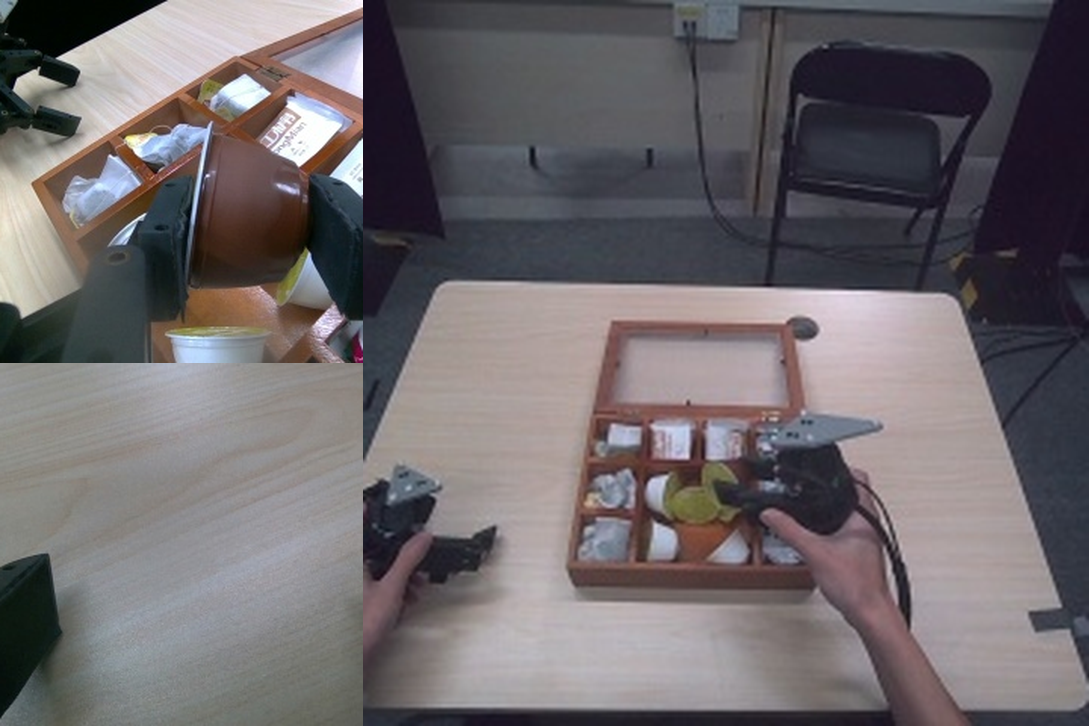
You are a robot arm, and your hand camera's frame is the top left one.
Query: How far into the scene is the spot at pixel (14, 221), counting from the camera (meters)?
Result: 0.296 m
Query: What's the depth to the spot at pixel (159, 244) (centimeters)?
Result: 7.1 cm
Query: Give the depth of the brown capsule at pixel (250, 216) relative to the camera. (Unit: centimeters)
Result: 8.5 cm
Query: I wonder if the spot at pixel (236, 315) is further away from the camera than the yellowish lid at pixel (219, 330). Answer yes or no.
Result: yes
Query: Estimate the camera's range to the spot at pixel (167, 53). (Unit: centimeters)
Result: 41.8 cm
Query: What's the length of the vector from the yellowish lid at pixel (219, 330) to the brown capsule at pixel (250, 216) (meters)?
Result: 0.091 m
